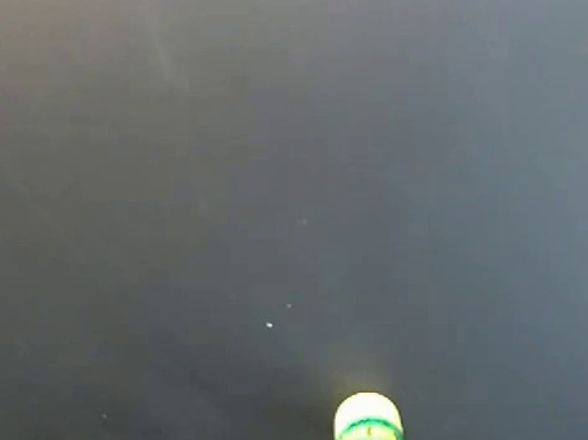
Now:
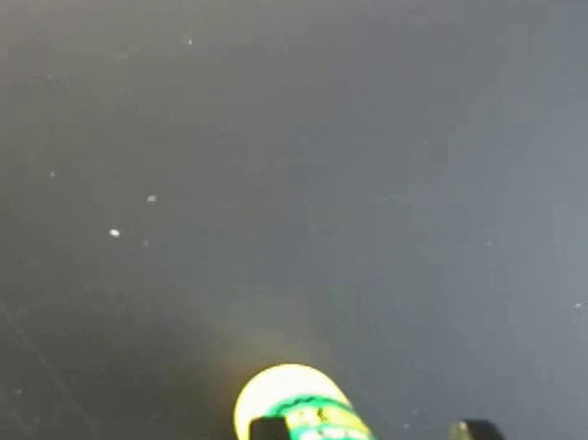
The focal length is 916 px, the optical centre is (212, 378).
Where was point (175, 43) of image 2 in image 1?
[298, 224]
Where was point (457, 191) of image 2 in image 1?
[469, 292]
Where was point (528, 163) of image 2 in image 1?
[513, 274]
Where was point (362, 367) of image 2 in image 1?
[418, 393]
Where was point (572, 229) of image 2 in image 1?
[545, 310]
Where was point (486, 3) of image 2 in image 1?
[478, 187]
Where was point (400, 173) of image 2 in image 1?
[433, 284]
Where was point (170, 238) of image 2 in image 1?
[301, 327]
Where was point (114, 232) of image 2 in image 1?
[270, 325]
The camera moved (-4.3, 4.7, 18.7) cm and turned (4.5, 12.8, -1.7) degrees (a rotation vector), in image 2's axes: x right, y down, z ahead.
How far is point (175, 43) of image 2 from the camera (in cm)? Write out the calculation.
Same point in image 1: (298, 224)
Lens distortion: small
Corrected for the turn = (298, 224) rotated by (-4.5, -12.8, 1.7) degrees = (96, 297)
Shift in y = 297 - 43 = 254 px
Pixels from centre = 297 - 378 = -81 px
Depth = (focal length * move down - pixels from centre * move ahead) / shift = (916 * 4.7 - (-81) * 18.7) / 254 = (4305.2 - (-1514.7)) / 254 = 5819.9 / 254 = 22.9 cm
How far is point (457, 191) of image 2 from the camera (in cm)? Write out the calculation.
Same point in image 1: (469, 292)
Lens distortion: small
Corrected for the turn = (469, 292) rotated by (-4.5, -12.8, 1.7) degrees = (259, 371)
Shift in x = 259 - 457 = -198 px
Pixels from centre = 259 - 212 = 47 px
Depth = (focal length * move right - pixels from centre * move ahead) / shift = (916 * (-4.3) - 47 * 18.7) / (-198) = (-3938.8 - 878.9) / (-198) = -4817.7 / (-198) = 24.3 cm
